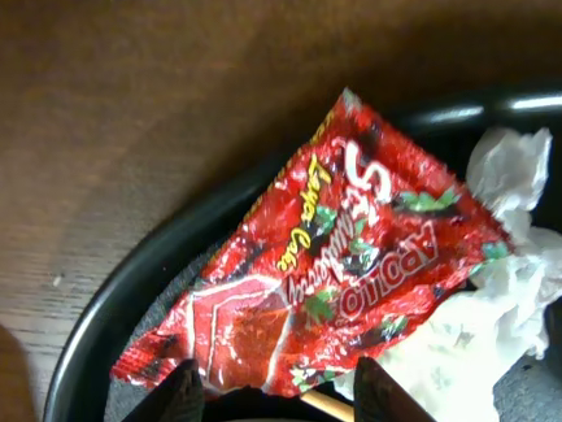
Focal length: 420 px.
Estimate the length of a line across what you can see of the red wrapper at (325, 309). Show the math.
Physical size ~ 5.5 cm
Edge pixels: (235, 233), (378, 354)
Size in pixels = sqrt((378 - 235)**2 + (354 - 233)**2) = 187 px
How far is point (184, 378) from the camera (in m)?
0.08
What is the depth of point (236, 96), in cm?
13.6
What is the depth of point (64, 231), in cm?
16.1
